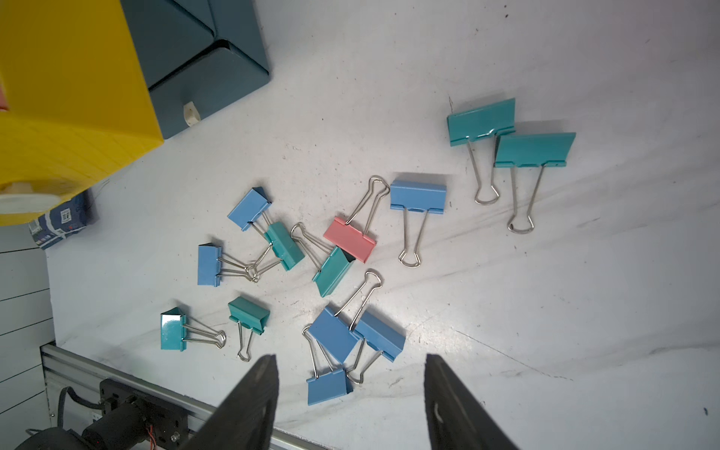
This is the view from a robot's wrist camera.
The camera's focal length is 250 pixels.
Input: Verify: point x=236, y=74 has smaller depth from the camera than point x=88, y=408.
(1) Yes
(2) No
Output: (1) Yes
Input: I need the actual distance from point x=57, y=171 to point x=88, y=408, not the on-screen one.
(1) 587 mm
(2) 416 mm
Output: (1) 587 mm
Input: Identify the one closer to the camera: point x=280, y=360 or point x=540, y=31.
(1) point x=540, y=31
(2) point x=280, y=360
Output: (1) point x=540, y=31
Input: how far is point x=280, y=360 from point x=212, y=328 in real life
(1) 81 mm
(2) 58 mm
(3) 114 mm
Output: (3) 114 mm
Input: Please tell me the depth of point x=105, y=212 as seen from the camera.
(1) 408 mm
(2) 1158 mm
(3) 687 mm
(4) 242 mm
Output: (1) 408 mm
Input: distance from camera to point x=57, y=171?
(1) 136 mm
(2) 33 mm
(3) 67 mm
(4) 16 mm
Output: (1) 136 mm
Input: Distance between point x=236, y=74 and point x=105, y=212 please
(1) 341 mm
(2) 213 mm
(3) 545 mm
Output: (1) 341 mm
